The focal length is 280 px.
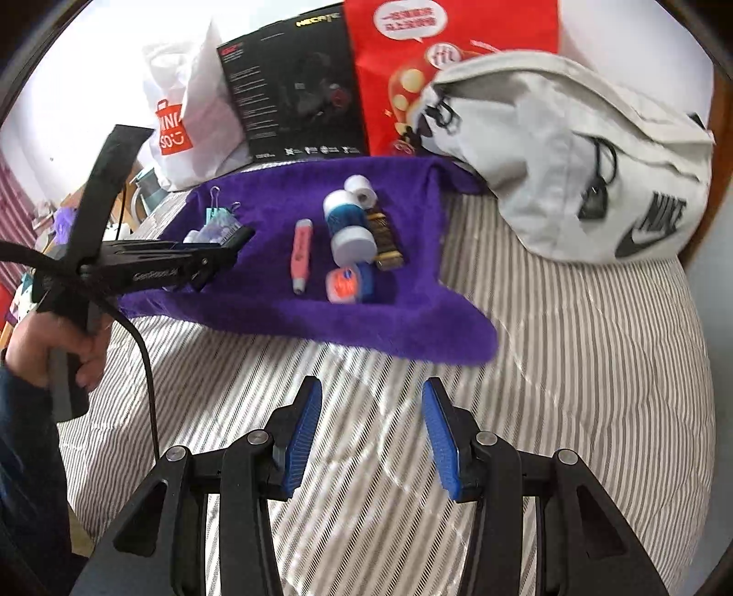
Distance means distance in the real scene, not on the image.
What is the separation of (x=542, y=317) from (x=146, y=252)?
0.296m

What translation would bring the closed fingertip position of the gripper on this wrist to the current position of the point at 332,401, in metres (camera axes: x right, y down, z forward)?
(-0.028, 0.023, 0.052)

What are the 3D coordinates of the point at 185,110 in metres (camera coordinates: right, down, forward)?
(-0.278, -0.300, 0.268)

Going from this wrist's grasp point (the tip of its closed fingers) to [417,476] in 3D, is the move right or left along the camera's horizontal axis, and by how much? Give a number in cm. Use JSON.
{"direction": "right", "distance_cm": 2.6}

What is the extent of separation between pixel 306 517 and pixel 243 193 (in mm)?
373

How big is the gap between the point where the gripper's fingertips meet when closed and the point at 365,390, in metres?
0.056

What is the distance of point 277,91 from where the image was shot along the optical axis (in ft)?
0.941

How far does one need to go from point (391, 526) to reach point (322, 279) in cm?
19.4

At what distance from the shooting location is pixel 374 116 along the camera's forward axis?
0.288 meters

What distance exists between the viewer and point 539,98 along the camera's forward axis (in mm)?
126

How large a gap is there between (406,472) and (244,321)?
161 mm

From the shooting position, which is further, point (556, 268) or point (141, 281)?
point (556, 268)

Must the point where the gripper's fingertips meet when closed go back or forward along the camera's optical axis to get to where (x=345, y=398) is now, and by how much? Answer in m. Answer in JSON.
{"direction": "forward", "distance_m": 0.052}

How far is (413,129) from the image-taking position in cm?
28.0

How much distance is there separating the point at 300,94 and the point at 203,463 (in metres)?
0.409

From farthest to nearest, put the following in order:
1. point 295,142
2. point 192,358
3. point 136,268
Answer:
point 295,142 → point 192,358 → point 136,268

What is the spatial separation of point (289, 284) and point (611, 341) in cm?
28.4

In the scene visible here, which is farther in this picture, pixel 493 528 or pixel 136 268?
pixel 136 268

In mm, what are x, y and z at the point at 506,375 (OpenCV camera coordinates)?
(92, 44, 174)

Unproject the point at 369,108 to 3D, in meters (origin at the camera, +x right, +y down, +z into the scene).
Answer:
(-0.004, -0.251, 0.282)

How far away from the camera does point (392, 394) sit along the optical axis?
0.179 meters

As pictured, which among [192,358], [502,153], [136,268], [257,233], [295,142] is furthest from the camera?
[295,142]

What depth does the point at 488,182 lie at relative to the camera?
215 millimetres

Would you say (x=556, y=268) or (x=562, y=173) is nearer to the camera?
(x=562, y=173)

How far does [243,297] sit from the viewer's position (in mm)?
193

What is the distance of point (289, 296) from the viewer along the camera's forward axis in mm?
231

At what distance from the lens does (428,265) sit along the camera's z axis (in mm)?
191
